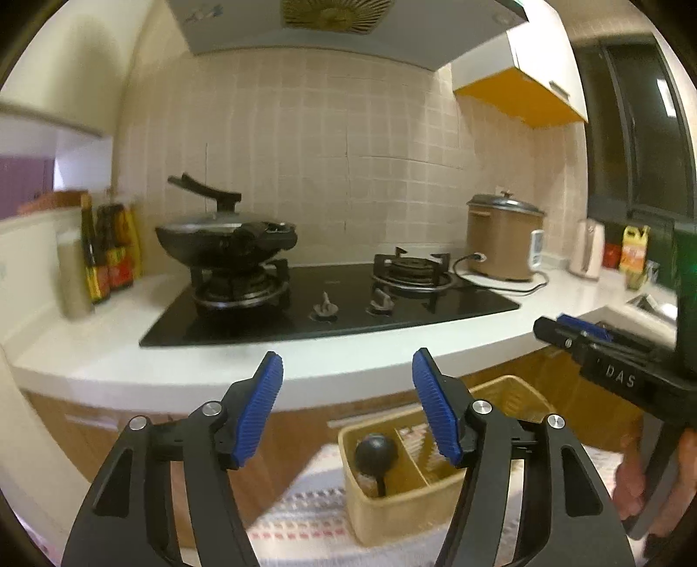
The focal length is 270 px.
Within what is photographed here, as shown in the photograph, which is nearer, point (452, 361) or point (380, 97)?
point (452, 361)

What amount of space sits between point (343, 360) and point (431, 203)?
0.77m

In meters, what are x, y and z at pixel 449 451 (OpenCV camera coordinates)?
(0.032, 0.051, 0.069)

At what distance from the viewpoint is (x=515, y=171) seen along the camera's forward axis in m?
0.97

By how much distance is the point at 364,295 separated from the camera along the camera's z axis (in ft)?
1.80

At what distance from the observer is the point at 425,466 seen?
24.5 centimetres

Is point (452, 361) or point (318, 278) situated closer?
point (452, 361)

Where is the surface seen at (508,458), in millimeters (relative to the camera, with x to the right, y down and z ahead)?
(44, 47, 53)

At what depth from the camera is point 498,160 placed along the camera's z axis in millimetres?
929

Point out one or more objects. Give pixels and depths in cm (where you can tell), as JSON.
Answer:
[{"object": "striped cloth", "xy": [301, 519]}, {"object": "black spoon", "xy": [375, 454], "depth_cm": 17.8}, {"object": "white bench", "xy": [130, 362], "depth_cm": 27.5}, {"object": "yellow divided utensil basket", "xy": [387, 508], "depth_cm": 13.1}]

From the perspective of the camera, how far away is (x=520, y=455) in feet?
0.20

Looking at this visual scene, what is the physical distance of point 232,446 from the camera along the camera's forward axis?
0.06 meters

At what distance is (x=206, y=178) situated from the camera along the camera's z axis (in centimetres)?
69.2

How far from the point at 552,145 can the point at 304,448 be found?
1.47 meters

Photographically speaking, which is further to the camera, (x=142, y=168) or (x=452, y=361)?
(x=142, y=168)

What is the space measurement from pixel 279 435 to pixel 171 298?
0.40m

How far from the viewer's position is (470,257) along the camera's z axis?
2.428ft

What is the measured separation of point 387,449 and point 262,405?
137 mm
